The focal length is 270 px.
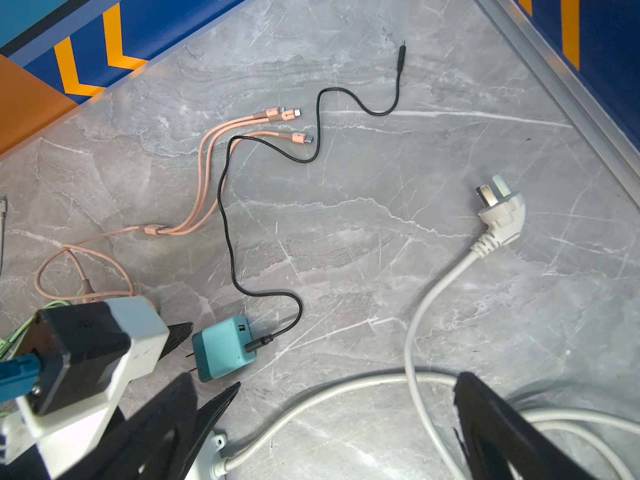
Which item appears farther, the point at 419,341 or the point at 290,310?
the point at 290,310

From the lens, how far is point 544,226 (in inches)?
8.54

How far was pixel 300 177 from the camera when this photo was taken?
285mm

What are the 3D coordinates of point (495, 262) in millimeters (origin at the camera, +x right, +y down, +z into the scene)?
(146, 17, 221)

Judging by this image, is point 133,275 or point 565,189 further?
point 133,275

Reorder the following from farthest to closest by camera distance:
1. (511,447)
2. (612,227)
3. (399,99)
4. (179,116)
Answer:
(179,116) → (399,99) → (612,227) → (511,447)

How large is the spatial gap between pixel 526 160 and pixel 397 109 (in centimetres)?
12.4

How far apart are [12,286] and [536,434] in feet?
1.79

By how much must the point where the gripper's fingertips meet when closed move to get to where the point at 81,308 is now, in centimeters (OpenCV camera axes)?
(-11.3, -1.9, 3.1)

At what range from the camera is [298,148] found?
11.52 inches

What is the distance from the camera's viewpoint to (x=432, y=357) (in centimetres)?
22.0

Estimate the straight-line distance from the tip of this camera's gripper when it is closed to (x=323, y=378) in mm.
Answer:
157

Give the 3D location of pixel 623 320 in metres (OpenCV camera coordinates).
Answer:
(0.221, 0.054, 0.192)

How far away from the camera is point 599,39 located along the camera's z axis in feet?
0.81

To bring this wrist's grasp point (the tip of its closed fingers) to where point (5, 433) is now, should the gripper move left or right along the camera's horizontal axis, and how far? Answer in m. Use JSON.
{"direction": "left", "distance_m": 0.136}

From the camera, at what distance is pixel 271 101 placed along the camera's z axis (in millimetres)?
315

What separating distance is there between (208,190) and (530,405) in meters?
0.35

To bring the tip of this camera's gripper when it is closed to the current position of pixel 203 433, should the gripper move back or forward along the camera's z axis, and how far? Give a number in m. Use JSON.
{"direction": "forward", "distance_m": 0.089}

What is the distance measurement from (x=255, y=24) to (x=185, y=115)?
0.470 ft

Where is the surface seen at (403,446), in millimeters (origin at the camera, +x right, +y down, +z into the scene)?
(66, 151, 214)

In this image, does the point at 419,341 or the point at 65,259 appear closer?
the point at 419,341

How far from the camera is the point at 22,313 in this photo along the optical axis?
0.35 metres

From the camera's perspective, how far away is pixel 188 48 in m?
0.37

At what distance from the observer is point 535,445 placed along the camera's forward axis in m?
0.06

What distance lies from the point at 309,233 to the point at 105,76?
0.42 metres

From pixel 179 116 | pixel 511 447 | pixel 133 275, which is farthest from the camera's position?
pixel 179 116

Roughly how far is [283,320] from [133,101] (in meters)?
0.36
